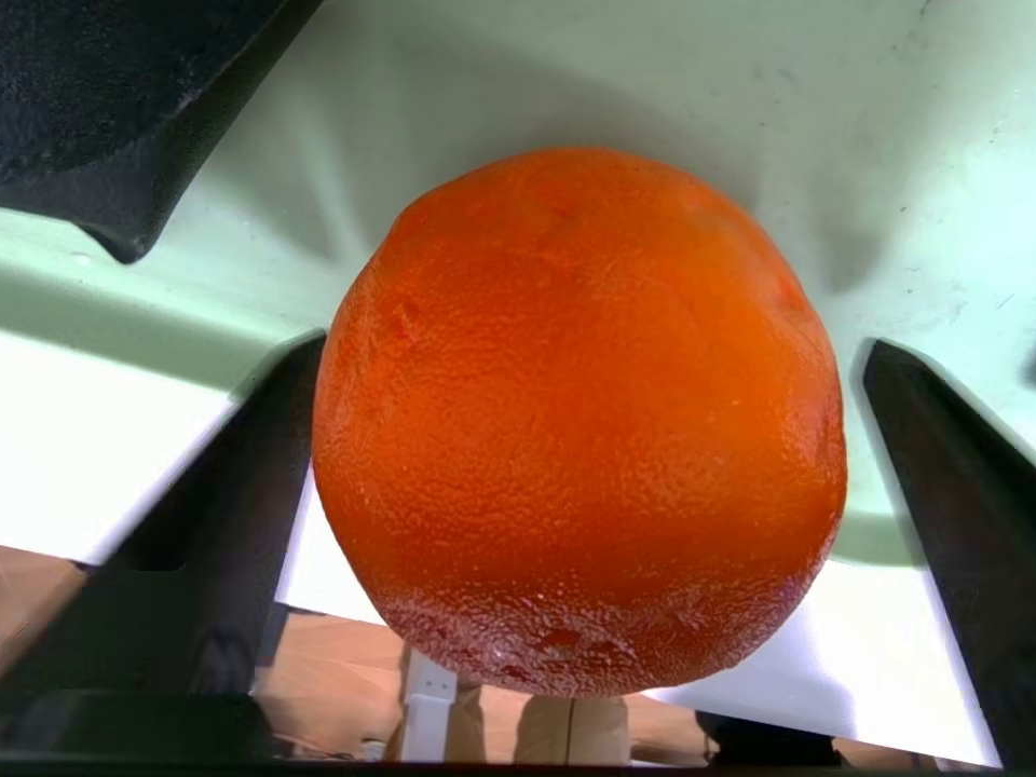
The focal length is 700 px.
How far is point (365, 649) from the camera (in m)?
2.40
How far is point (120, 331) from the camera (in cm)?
14.2
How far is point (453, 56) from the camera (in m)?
0.10
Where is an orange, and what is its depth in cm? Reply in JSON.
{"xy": [581, 465], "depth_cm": 6.7}
